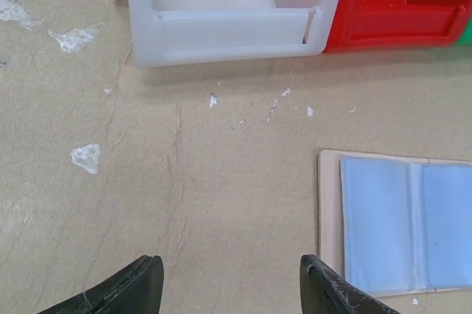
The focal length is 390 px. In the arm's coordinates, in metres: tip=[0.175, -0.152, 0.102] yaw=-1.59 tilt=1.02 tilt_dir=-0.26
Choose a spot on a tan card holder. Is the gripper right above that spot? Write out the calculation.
Tan card holder: pixel (411, 222)
Spot straight below the gripper: (181, 260)
Error right in the image ~ 0.169 m
Error up in the image ~ 0.027 m
Image right, in the arm's axes = (cos(yaw), sin(yaw)) = (cos(-1.59), sin(-1.59)) = (-0.019, -1.000)
Image up, in the arm's axes = (-sin(yaw), cos(yaw)) = (1.000, -0.019)
Move = error right * image right + error up * image up = 0.169 * (-0.019, -1.000) + 0.027 * (1.000, -0.019) = (0.024, -0.170) m
Target = tip + move = (0.175, -0.152) + (0.024, -0.170) = (0.199, -0.322) m
Length of the move = sqrt(0.024**2 + (-0.170)**2) = 0.172 m
Lined up (within 0.02 m)? 0.172 >= 0.02, so no
